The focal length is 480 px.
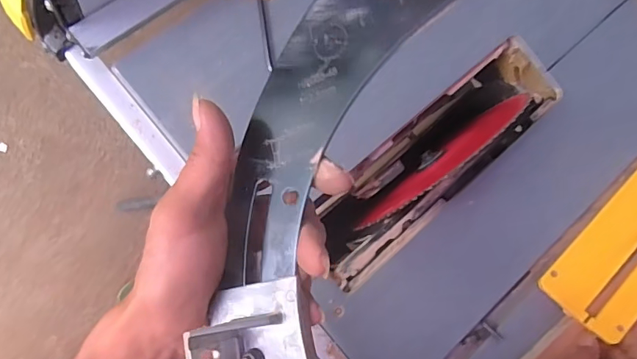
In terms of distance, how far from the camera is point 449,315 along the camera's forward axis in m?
0.514

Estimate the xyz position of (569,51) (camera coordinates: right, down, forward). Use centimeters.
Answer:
(29.8, -15.0, 60.8)

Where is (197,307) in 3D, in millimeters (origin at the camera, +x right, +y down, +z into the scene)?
(-63, 67, 243)

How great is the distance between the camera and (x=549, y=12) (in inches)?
23.54

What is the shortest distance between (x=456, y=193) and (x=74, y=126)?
3.662 ft

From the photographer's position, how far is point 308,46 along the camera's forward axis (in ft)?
0.823

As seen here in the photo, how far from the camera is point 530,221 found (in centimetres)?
55.4

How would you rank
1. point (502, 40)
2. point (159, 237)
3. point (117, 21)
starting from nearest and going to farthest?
point (159, 237)
point (117, 21)
point (502, 40)

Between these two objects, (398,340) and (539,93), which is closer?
(398,340)

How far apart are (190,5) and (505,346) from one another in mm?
482

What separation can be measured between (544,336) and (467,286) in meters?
0.093

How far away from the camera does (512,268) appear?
1.767 ft

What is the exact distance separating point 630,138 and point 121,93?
59.0 cm

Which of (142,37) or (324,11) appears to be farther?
(142,37)

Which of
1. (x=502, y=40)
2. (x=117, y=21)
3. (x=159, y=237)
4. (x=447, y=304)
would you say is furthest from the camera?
(x=502, y=40)

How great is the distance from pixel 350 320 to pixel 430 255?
11.6 cm

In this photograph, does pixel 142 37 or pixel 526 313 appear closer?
pixel 142 37

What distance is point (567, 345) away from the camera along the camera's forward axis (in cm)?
49.3

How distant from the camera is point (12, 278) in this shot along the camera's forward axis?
118.9 centimetres

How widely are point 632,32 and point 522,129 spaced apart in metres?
0.219

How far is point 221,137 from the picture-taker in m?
0.245

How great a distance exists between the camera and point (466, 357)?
50.3 centimetres

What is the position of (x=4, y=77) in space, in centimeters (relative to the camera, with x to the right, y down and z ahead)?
(-83.4, -26.7, 125.2)
